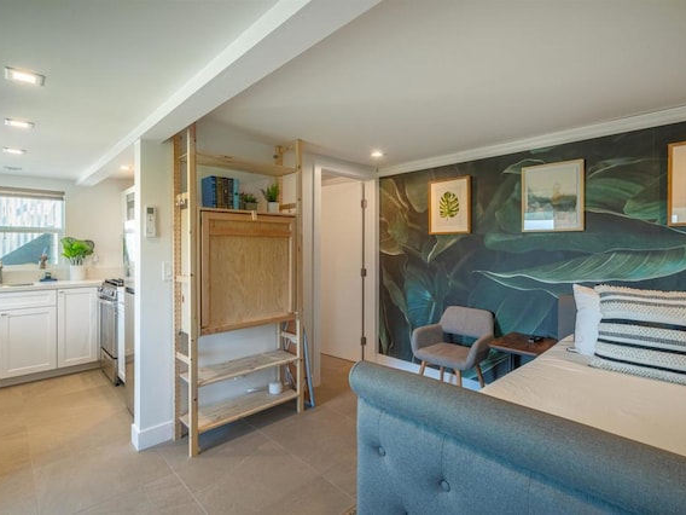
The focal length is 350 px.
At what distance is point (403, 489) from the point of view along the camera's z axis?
123 cm

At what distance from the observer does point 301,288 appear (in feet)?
9.72

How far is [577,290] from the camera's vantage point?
2425 mm

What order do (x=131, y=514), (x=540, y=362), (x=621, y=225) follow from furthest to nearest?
1. (x=621, y=225)
2. (x=540, y=362)
3. (x=131, y=514)

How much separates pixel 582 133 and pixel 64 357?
5.30 meters

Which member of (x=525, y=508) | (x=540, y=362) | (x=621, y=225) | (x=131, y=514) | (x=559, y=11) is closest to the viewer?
(x=525, y=508)

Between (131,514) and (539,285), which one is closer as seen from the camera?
(131,514)

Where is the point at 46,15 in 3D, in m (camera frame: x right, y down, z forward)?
(-1.12, -0.91, 1.28)

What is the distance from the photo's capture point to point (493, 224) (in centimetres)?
326

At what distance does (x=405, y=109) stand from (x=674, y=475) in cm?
217

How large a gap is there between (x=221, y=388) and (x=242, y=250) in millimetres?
1146

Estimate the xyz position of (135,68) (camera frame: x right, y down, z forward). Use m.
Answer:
(-1.01, -0.92, 1.68)

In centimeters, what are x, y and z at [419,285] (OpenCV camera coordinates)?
(81, 30, 379)

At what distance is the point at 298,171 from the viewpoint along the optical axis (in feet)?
9.63

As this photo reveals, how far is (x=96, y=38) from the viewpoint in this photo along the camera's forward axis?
1429 millimetres

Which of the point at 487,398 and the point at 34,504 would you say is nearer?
the point at 487,398

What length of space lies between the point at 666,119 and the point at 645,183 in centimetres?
42

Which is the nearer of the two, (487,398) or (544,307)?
(487,398)

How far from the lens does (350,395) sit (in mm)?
3331

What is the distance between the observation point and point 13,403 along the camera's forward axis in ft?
9.99

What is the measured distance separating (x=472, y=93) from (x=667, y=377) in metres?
1.80

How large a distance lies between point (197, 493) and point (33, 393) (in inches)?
99.3

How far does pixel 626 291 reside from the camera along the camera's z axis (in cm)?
212
